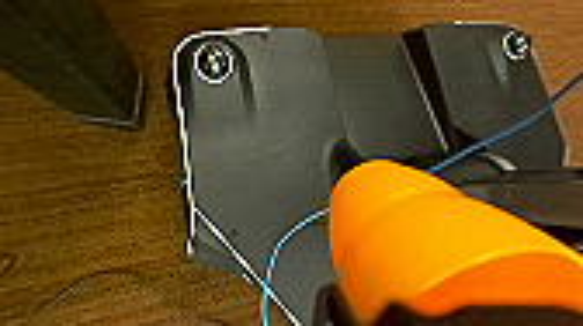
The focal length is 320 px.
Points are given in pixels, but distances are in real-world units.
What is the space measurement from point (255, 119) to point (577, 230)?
13.61 inches

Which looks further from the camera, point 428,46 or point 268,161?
point 428,46

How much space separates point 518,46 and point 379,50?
25.2cm

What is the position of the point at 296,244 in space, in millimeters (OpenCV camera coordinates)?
(7, 105, 403)

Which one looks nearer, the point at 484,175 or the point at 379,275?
the point at 379,275

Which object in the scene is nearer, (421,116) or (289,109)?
(289,109)

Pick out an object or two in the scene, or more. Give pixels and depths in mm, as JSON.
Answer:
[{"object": "orange bowl", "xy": [435, 247], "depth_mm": 118}]

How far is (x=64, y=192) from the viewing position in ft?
1.995

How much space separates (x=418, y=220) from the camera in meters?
0.134

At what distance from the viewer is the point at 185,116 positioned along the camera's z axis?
1.362 feet

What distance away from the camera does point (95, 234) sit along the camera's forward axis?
59.3cm

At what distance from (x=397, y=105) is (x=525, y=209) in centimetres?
33.8

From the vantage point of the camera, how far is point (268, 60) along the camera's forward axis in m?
0.458

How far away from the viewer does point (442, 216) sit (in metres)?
0.131

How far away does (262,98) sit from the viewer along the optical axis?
0.442 m

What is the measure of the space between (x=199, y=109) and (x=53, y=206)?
1.376 ft

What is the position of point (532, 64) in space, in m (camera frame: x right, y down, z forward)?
(0.446, -0.183, 0.580)

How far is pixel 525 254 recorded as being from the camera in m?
0.116
